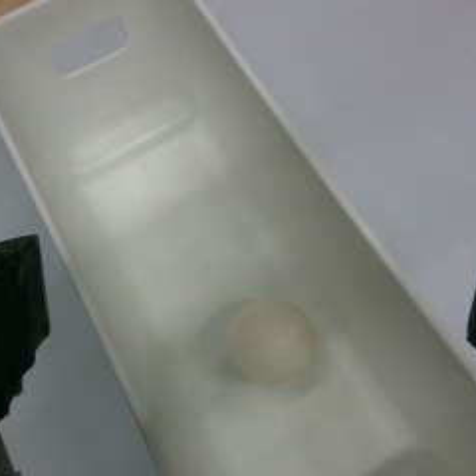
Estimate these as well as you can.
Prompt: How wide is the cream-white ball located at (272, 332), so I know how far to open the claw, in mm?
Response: 44 millimetres

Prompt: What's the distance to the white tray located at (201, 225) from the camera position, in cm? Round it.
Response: 25 centimetres

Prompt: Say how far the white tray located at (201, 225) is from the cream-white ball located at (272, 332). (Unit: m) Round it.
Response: 0.07 metres

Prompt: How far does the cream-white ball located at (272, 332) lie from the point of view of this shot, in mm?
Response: 221 millimetres

